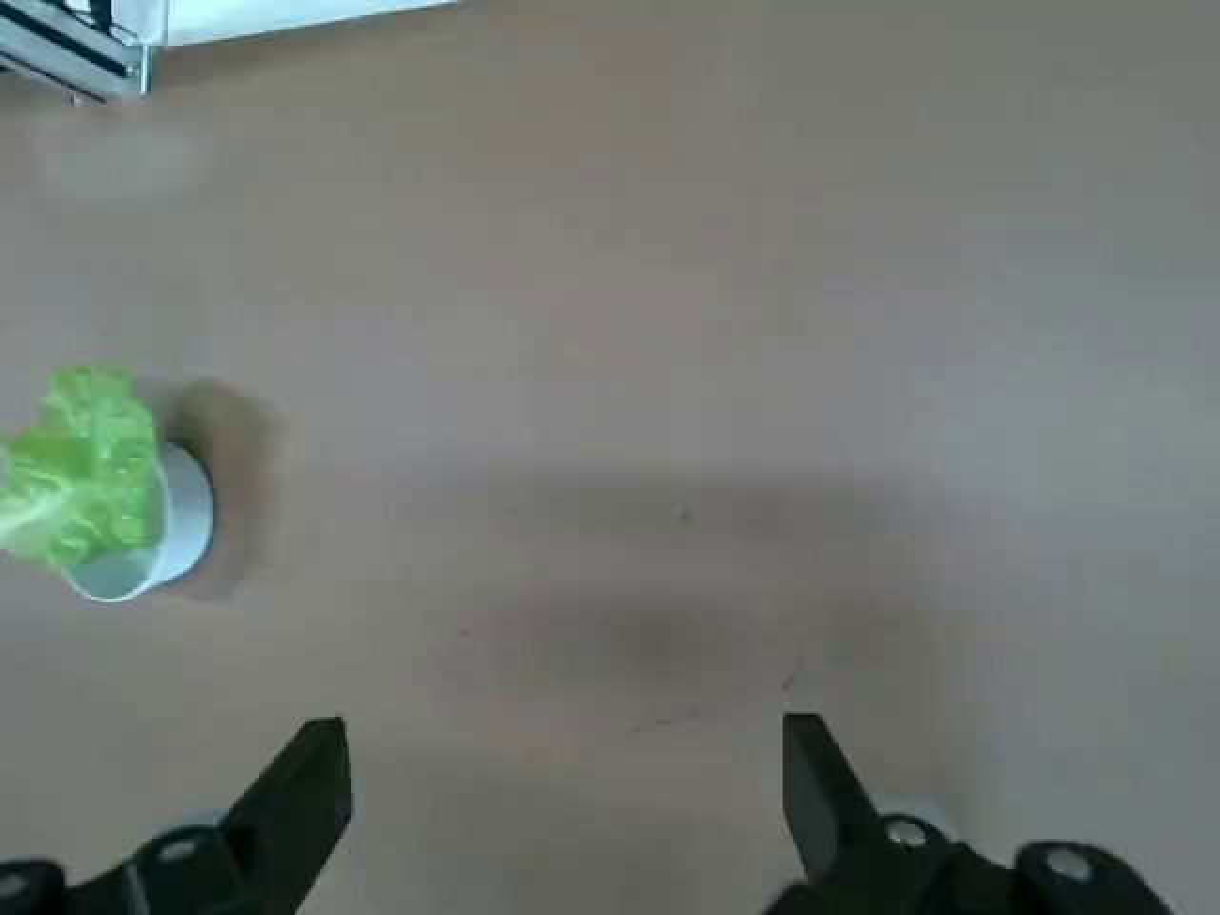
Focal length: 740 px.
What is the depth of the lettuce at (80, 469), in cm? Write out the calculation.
True size ~ 13.4 cm
Edges: (80, 366), (80, 561)
Apparent size = 561 - 366 = 195 px
Distance from the camera = focal length * true size / apparent size = 740 * 13.4 / 195 = 50.9 cm
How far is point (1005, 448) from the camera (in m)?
0.351
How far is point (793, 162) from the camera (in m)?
0.386
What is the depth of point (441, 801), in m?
0.458
